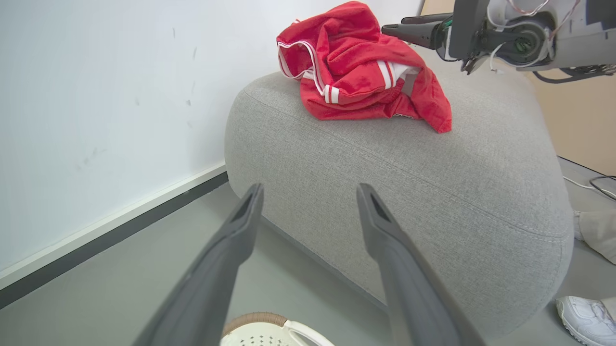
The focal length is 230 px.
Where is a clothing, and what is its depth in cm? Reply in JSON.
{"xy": [356, 72], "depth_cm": 29.1}
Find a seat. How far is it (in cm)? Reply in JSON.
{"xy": [409, 192], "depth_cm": 28.4}
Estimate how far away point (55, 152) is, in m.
0.329
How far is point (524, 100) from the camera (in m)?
0.477
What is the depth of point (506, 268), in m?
0.249
